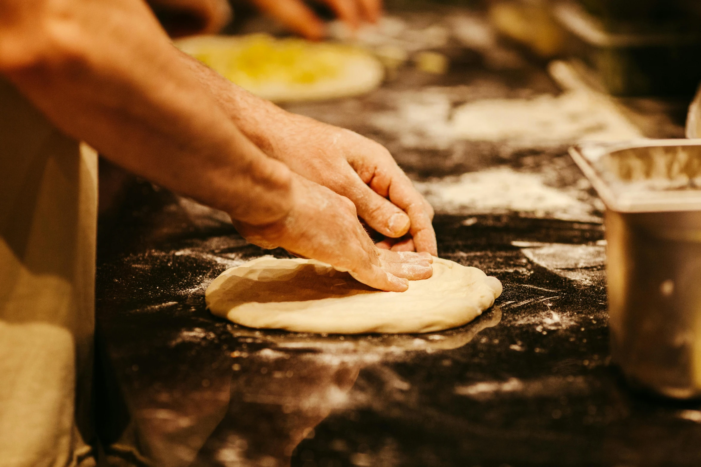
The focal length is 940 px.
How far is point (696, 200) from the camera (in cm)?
63.5
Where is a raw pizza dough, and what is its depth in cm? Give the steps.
Location: (347, 298)
Edge pixels: (205, 294), (493, 302)
Span in pixels = √((493 - 205)² + (302 - 294)²) = 288 px
Real span ≈ 24.5 cm
Distance = focal length · real span / span in pixels = 940 · 24.5 / 288 = 80.0 cm
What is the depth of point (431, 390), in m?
0.712
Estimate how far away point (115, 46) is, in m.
0.643
